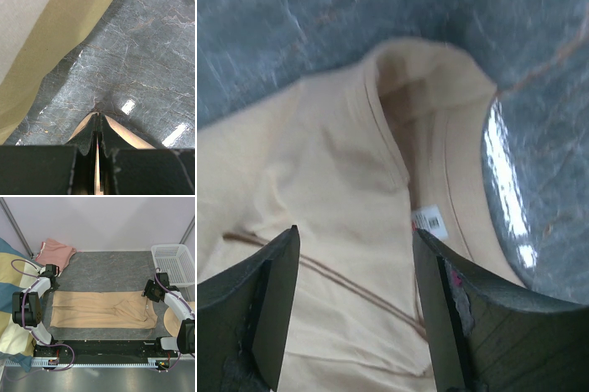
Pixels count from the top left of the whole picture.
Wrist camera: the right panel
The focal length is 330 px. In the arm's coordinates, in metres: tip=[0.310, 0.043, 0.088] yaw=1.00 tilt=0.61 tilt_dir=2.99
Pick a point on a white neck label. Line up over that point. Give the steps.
White neck label: at (433, 221)
Spot straight below the gripper: (384, 193)
Offset right in the picture: about 0.031 m
Offset up in the picture: about -0.022 m
Picture right, in the arm's axes = (cos(yaw), sin(yaw)) = (cos(1.00), sin(1.00)) = (0.540, 0.841)
Picture up, in the arm's axes = (-sin(yaw), cos(yaw)) = (-0.841, 0.540)
Move = offset right * picture right + offset up * picture up = 0.031 * (0.540, 0.841) + (-0.022) * (-0.841, 0.540) = (0.035, 0.014) m
Target = tip + move = (0.310, 0.043) + (0.035, 0.014) = (0.345, 0.057) m
Length of the move = sqrt(0.035^2 + 0.014^2) = 0.038 m
Lined up before the move (within 0.02 m)? 0.038 >= 0.02, so no
